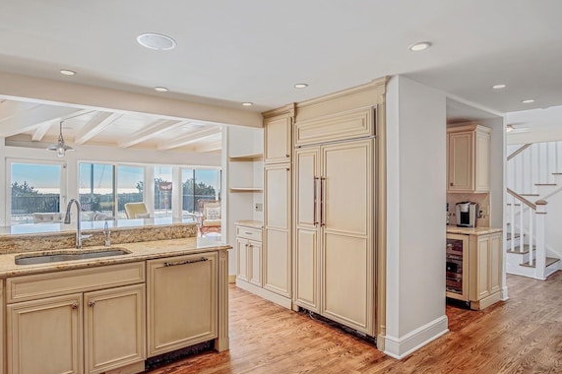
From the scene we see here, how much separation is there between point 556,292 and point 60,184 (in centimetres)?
941

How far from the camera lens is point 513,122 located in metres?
5.66

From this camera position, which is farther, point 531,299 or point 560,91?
point 531,299

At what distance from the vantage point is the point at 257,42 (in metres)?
2.31

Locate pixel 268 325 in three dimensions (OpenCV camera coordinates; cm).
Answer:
(-14, 144, 362)

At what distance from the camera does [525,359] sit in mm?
2923

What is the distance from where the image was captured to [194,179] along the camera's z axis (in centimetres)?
1030

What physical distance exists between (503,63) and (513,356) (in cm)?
240

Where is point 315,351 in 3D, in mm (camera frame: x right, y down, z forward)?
(297, 1435, 3025)

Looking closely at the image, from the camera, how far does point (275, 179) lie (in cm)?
433

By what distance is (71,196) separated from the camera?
7.97 meters

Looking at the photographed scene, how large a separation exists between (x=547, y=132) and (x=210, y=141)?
22.1 feet

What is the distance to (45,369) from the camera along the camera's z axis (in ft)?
7.36

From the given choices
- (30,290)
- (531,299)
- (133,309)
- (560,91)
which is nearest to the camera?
(30,290)

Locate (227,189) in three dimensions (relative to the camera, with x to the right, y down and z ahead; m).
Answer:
(-0.78, 0.04, 5.12)

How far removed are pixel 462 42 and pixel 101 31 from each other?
228cm

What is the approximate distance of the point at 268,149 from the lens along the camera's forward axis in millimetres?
4444

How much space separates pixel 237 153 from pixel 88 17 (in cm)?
329

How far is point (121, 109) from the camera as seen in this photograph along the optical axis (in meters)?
3.38

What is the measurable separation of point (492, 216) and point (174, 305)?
4.07 meters

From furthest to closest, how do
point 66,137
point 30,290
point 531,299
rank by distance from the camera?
point 66,137 → point 531,299 → point 30,290

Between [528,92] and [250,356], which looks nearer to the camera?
[250,356]
